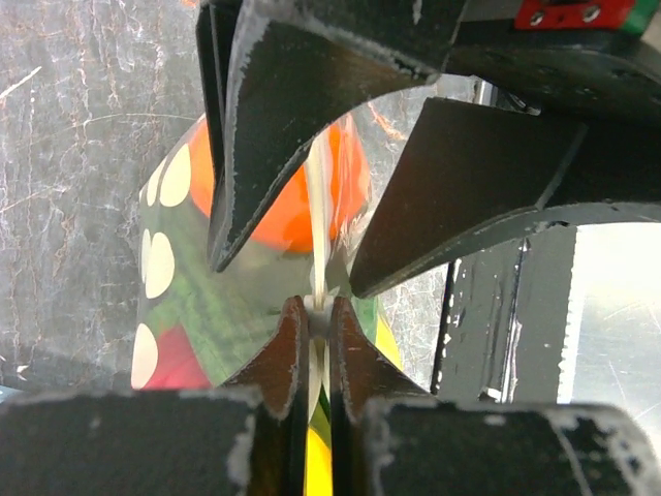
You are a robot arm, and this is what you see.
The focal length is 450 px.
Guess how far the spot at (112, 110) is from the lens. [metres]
0.366 m.

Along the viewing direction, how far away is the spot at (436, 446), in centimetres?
The depth is 3.1 cm.

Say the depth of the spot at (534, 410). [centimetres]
About 3.3 cm.

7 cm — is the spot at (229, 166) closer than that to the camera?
Nope

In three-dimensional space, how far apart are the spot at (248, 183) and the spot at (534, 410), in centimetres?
My estimate is 8.2 cm.

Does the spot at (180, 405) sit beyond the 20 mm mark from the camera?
Yep

